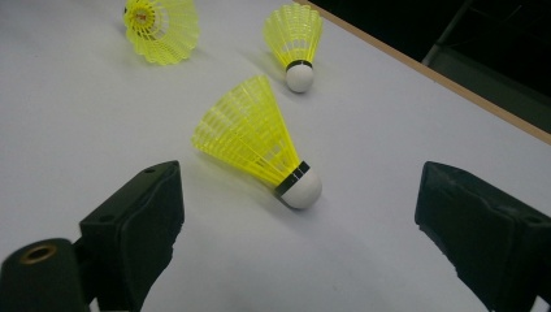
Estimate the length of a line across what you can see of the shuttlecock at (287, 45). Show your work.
True size ≈ 5.0 cm
Edge pixels: (267, 42), (314, 50)
Size in pixels = √((314 − 267)² + (50 − 42)²) = 48 px
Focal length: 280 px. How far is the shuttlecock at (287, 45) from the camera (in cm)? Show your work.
Distance = focal length × true size / size in pixels = 280 × 5.0 / 48 = 29.2 cm
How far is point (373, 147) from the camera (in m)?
0.246
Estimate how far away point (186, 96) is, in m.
0.230
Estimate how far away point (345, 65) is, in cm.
34.4
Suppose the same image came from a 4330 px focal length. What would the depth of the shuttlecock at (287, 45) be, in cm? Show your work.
Distance = focal length × true size / size in pixels = 4330 × 5.0 / 48 = 451.0 cm
